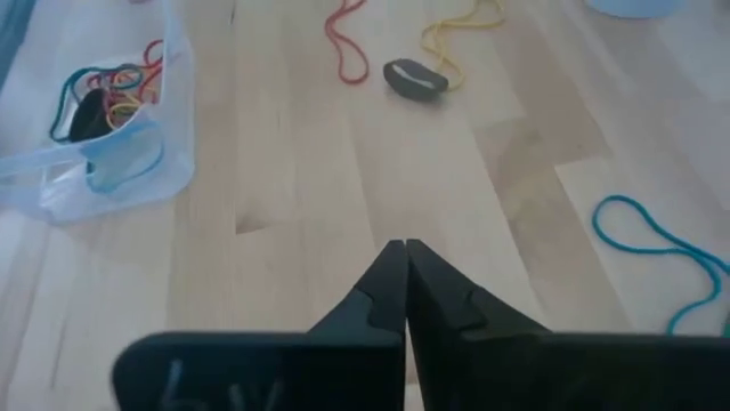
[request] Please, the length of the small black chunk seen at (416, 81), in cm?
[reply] It's 5 centimetres long.
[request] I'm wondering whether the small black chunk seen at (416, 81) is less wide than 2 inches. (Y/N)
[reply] Y
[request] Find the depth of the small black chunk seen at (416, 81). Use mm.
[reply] I'd say 300 millimetres.
